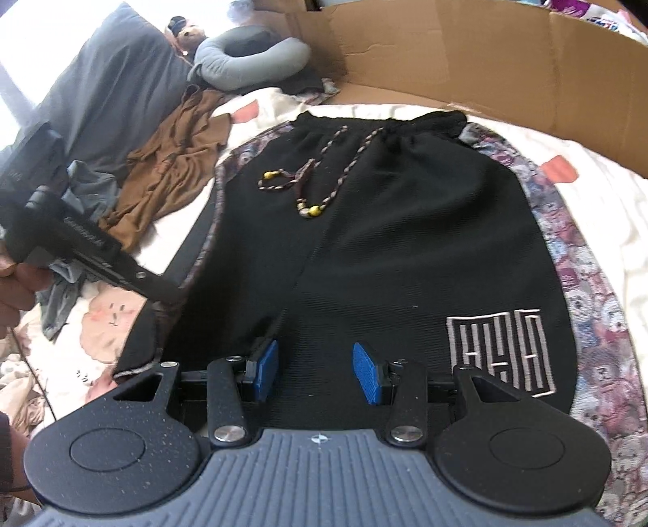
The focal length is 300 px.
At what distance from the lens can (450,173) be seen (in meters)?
0.309

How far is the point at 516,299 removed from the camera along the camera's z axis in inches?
8.71

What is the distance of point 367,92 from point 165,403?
712mm

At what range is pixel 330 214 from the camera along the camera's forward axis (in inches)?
12.93

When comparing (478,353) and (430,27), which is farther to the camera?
(430,27)

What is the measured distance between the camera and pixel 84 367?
37.1cm

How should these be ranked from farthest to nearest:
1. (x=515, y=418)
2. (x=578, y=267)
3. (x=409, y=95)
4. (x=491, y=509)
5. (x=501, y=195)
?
(x=409, y=95), (x=501, y=195), (x=578, y=267), (x=515, y=418), (x=491, y=509)

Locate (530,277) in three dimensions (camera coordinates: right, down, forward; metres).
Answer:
(0.188, 0.001, 0.226)

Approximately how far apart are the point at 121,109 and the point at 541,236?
0.857m

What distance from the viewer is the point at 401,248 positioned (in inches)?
11.16

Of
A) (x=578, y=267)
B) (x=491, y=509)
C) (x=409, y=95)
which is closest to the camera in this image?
(x=491, y=509)

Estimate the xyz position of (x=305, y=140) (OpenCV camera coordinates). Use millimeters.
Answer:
(-23, -209, 440)

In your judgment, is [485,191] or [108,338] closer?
[485,191]

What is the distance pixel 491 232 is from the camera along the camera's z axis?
0.264 metres

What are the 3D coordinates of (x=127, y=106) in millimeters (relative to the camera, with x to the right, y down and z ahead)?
(-478, -418, 552)

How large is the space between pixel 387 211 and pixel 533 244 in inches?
6.14

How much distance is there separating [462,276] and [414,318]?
0.060 metres

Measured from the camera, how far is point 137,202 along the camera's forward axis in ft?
1.678

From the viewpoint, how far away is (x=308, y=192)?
14.61 inches

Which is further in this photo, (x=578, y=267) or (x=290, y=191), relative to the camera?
(x=290, y=191)

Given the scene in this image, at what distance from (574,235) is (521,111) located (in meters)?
0.272

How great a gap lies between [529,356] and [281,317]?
0.717 ft

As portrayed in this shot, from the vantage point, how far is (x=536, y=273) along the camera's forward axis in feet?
0.742
